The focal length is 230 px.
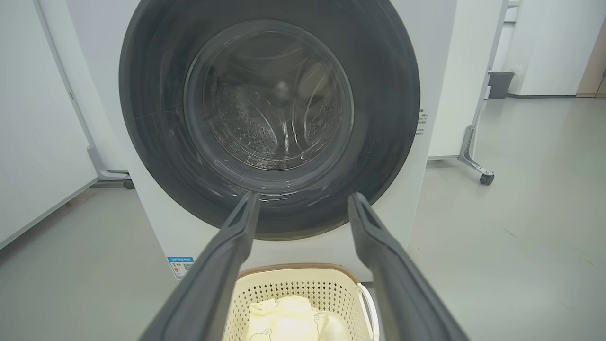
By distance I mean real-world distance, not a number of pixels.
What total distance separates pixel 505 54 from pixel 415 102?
334.9 cm

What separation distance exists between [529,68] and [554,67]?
0.260m

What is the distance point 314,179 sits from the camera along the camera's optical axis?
457mm

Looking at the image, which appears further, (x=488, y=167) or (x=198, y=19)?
(x=488, y=167)

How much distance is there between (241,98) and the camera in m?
0.437

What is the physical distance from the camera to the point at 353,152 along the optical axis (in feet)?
1.346

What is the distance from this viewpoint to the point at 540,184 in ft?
3.260

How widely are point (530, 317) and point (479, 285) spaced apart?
0.372 ft

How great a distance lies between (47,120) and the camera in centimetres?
84.8

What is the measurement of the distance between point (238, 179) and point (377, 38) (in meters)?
0.339

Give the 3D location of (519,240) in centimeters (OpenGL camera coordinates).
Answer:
(69.4, -24.4, -71.9)

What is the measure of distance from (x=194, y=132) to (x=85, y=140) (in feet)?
3.193

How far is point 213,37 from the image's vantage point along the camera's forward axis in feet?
1.138

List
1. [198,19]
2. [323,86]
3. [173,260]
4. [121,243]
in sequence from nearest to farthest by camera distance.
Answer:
[198,19], [323,86], [173,260], [121,243]

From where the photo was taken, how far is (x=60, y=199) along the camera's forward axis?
908 millimetres

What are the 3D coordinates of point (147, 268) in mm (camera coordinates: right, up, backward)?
(-462, -312, -689)

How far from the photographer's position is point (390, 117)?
36.2 cm

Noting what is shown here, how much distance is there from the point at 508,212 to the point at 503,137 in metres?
0.977

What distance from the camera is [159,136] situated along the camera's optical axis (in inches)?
15.59

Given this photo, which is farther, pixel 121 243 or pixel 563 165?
pixel 563 165

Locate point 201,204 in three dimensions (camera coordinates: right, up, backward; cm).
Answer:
(-18.9, -7.6, -44.1)

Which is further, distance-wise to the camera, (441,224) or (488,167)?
(488,167)

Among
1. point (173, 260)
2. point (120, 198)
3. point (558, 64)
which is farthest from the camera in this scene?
point (558, 64)
